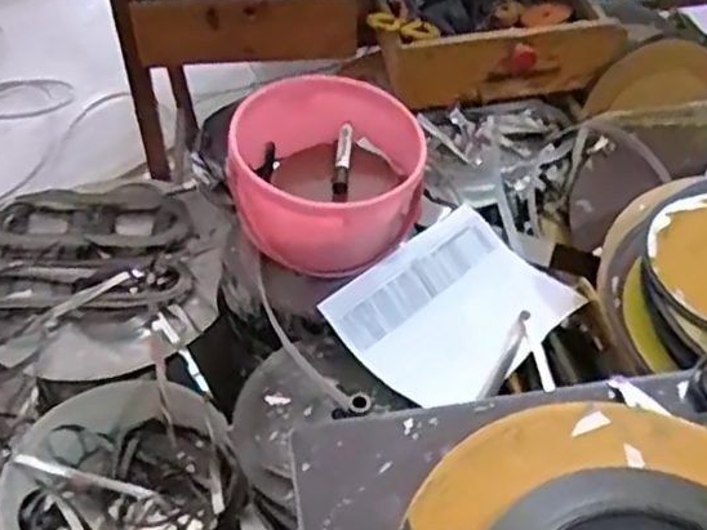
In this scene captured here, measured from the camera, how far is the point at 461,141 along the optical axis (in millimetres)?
1164

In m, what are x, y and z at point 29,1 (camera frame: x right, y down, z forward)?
(-0.843, -0.684, 2.134)

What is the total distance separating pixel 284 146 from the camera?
102.6cm

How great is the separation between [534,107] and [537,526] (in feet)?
2.601

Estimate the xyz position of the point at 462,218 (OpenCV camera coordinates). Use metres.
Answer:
(0.139, -0.059, 1.058)

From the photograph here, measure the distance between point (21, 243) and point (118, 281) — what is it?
0.181m

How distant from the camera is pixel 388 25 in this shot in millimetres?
1148

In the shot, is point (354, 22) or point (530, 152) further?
point (354, 22)

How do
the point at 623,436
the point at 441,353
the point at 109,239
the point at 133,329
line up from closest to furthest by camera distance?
the point at 623,436 < the point at 441,353 < the point at 133,329 < the point at 109,239

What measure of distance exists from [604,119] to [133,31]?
0.693m

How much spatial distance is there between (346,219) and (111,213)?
519mm

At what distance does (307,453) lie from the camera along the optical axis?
25.10 inches

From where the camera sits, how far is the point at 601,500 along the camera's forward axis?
54.4 cm

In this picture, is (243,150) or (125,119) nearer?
(243,150)

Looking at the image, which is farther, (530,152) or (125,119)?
(125,119)

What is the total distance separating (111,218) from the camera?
1253 millimetres

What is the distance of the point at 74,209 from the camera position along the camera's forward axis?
4.104 ft

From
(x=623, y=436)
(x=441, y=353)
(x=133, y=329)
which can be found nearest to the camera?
(x=623, y=436)

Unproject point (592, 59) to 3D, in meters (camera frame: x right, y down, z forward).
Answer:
(0.345, -0.296, 1.201)

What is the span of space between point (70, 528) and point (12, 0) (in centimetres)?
155.1

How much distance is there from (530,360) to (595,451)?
353 millimetres

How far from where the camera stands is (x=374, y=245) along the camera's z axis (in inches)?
37.57

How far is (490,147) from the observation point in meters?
1.147
